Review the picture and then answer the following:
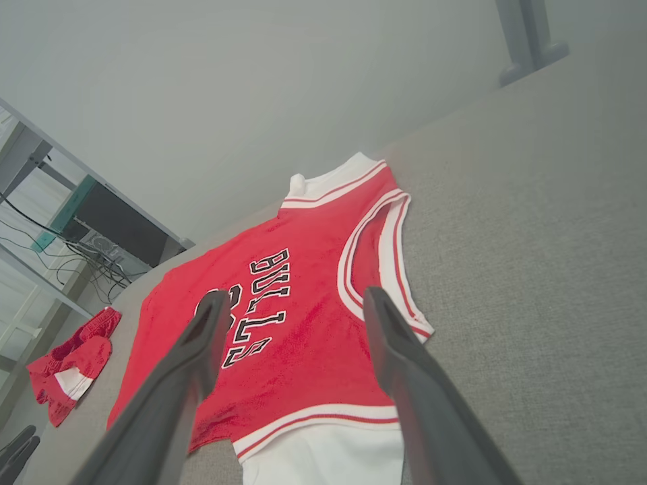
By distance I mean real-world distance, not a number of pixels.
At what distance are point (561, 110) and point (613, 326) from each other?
21.4 centimetres

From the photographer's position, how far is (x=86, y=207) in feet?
3.684

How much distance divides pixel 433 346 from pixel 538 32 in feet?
1.939

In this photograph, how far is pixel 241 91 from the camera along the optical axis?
633 mm

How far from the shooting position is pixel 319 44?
1.888 ft

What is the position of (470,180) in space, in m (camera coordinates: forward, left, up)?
(0.317, -0.134, 0.057)

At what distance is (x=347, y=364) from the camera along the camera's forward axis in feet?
0.828

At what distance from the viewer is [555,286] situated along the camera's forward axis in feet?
0.727

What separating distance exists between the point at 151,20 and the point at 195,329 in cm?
65.9

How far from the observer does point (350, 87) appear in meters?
0.631

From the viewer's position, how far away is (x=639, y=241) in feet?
0.698

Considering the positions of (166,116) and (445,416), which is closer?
(445,416)

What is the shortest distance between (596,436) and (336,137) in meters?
0.636

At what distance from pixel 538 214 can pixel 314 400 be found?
0.215 meters

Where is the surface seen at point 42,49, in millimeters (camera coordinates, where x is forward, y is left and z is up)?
(553, 523, 362)

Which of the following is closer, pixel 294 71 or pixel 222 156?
pixel 294 71

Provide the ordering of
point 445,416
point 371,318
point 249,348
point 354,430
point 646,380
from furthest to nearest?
point 249,348 → point 354,430 → point 646,380 → point 371,318 → point 445,416

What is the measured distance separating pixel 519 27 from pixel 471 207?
1.486 ft

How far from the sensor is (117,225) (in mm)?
1220

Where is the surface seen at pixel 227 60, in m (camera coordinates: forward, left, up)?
(0.589, 0.176, 0.334)

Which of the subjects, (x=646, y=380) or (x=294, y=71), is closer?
(x=646, y=380)

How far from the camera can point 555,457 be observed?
0.549 ft

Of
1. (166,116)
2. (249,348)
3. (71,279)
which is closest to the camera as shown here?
(249,348)
